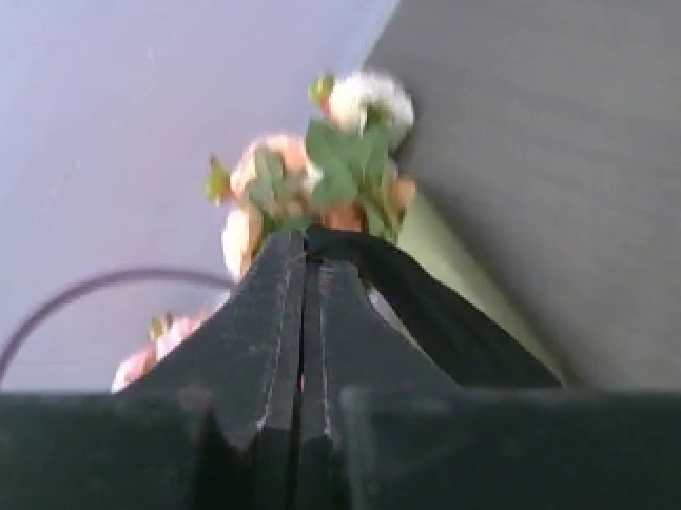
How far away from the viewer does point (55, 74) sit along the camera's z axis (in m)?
0.659

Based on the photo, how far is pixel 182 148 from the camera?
0.755 m

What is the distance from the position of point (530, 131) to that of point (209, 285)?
36.2cm

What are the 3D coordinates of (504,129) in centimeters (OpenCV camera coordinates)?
(12.8, -9.8, 64.2)

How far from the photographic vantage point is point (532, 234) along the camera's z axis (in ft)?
1.948

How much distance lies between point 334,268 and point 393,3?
2.304 feet

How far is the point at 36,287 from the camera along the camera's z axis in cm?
72.8

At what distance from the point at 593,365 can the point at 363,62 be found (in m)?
0.377

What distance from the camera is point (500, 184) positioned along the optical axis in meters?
0.626

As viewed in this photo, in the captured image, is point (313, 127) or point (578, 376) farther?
point (313, 127)

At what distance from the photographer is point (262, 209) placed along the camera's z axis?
67.9 cm

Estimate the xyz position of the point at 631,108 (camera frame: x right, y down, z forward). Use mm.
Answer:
(204, -103, 577)

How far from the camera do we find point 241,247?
68.1 cm

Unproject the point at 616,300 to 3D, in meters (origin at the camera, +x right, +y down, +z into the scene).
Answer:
(0.177, 0.028, 0.540)

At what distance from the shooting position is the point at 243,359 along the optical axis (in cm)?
9.0

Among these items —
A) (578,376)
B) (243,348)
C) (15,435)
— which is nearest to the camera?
(15,435)

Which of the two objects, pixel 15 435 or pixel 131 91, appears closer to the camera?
pixel 15 435

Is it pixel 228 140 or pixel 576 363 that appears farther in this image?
pixel 228 140

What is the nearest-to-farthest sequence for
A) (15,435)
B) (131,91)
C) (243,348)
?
(15,435) < (243,348) < (131,91)

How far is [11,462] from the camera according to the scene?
33 mm

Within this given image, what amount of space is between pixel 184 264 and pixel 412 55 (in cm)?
29.6

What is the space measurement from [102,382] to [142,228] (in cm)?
15.8
